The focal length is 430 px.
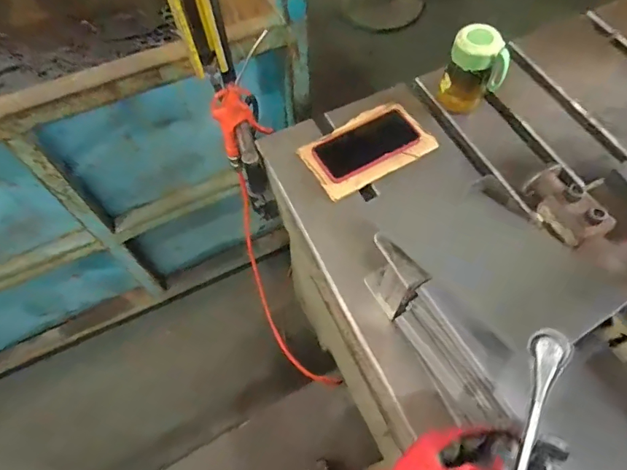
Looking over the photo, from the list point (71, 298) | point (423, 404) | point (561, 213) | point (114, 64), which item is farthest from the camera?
point (71, 298)

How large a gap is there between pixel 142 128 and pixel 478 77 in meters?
0.698

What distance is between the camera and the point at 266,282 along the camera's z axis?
1.668m

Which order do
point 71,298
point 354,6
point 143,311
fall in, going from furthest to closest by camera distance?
point 354,6
point 143,311
point 71,298

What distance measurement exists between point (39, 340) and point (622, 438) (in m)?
1.585

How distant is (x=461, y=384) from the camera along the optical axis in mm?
474

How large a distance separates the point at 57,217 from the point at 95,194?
0.143 m

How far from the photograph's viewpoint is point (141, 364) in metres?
1.566

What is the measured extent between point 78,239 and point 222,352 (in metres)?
0.654

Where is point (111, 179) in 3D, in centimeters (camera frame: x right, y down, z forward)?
(-48.5, -13.2, 103.6)

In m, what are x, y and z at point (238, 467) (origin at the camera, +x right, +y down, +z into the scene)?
(-0.232, 0.715, 1.321)

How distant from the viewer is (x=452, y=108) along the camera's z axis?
2.523 feet

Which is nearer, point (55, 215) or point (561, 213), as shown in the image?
point (561, 213)

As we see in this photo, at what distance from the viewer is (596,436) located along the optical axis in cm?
41.1

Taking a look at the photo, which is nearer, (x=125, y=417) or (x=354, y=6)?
(x=125, y=417)

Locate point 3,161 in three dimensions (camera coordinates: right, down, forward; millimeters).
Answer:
(-622, -147, 864)

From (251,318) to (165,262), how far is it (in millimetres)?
368

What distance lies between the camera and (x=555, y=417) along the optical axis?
16.83 inches

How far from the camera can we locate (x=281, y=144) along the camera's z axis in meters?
0.713

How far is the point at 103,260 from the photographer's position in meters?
1.252

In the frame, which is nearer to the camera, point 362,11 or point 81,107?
point 81,107

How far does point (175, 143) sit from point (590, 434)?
0.972m

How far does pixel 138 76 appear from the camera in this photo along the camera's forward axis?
0.828m
